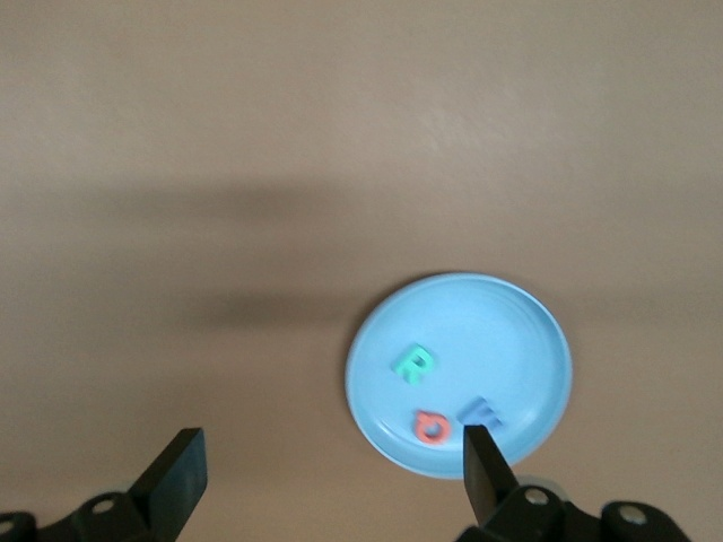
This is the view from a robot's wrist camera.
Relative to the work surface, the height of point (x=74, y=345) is 0 millimeters.
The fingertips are 226 millimeters off the work surface.
